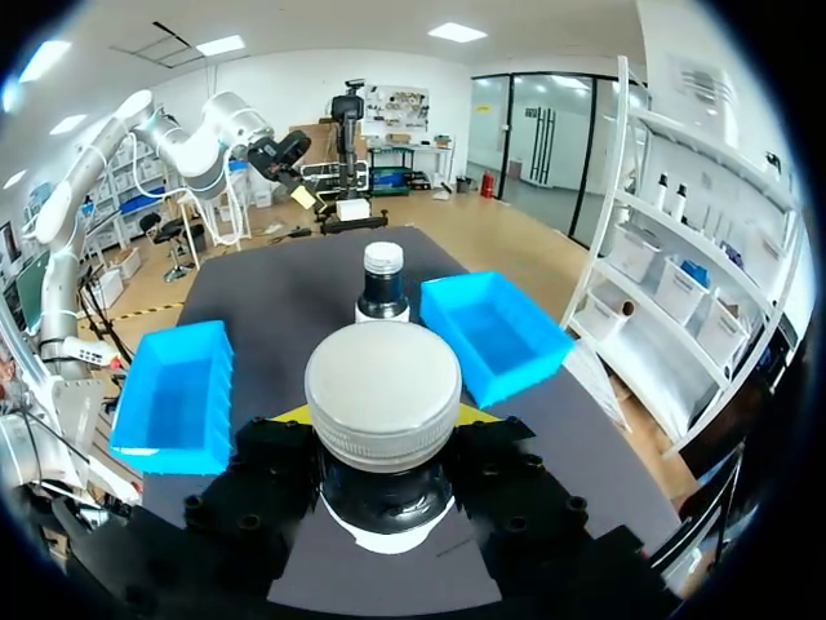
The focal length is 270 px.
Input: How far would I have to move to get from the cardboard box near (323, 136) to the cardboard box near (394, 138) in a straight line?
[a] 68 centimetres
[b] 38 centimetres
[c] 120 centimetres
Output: c
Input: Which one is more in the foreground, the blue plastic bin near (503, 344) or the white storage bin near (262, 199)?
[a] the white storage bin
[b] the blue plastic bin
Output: b
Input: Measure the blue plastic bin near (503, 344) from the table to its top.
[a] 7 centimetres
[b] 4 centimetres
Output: a
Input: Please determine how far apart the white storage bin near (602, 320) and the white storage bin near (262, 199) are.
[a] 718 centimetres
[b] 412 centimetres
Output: b
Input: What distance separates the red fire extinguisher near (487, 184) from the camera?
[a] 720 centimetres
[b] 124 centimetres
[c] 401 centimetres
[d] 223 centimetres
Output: c
